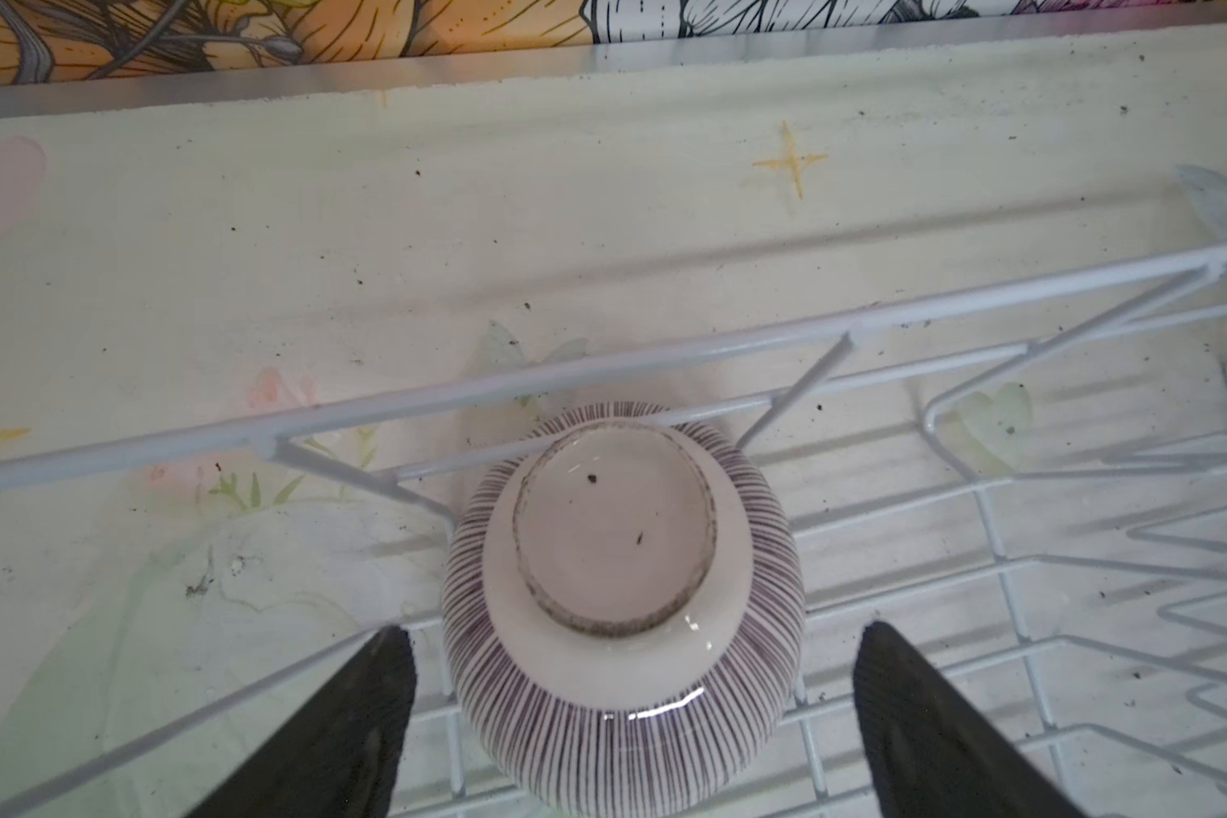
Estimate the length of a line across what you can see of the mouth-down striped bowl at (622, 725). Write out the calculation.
Physical size ≈ 9.7 cm
Opposite edges: (443, 624), (803, 599)
Apparent size = sqrt((803 - 443)^2 + (624 - 599)^2) = 361 px
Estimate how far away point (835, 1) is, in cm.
27.1
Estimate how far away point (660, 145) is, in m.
0.242
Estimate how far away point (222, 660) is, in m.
0.186
